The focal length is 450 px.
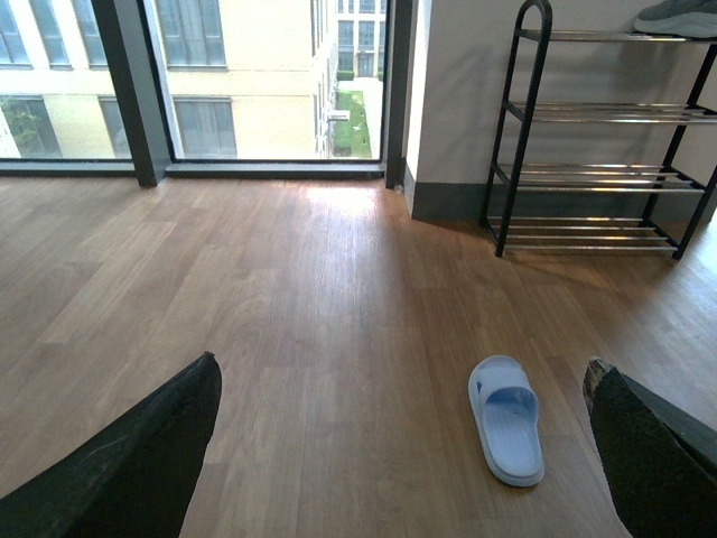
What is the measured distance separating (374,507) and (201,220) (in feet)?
3.356

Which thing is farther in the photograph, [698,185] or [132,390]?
[698,185]

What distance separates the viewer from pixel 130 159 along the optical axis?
1789 millimetres

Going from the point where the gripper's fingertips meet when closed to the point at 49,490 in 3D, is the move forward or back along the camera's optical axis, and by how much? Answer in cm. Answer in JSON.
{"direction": "back", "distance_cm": 4.0}

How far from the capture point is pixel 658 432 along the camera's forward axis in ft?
0.249

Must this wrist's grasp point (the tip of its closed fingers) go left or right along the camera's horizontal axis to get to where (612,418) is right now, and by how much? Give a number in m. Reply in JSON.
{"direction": "right", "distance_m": 0.041}

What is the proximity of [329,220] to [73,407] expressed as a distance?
82.6cm

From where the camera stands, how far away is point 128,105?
1510 mm

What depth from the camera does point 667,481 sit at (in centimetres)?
7.5

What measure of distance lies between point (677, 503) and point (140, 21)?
1844 millimetres

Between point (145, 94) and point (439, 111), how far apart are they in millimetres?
1028

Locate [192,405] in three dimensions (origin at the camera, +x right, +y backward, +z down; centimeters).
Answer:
(-3.2, -8.5, 2.5)

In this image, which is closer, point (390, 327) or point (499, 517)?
point (499, 517)

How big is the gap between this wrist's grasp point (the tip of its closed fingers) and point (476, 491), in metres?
0.615

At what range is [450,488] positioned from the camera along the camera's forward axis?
0.626 meters

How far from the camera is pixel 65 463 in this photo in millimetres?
67

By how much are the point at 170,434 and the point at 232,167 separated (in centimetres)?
175.3

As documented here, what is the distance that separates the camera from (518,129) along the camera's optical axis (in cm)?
126.1

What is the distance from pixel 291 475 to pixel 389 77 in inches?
48.81

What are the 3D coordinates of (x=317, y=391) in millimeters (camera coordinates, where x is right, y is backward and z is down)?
(-69, -764, 200)

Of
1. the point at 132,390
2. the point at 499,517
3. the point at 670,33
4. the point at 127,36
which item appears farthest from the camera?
the point at 127,36

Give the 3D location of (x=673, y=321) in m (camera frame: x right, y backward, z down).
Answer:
(0.668, -0.937, 0.099)

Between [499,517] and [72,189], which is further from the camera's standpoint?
[72,189]

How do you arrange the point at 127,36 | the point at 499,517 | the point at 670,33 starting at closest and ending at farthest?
the point at 499,517 < the point at 670,33 < the point at 127,36

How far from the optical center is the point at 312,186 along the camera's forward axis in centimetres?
159.6

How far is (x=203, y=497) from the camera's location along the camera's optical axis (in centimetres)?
60.9

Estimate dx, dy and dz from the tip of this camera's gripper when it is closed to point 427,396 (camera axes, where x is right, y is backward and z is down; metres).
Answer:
(0.109, -0.657, 0.185)
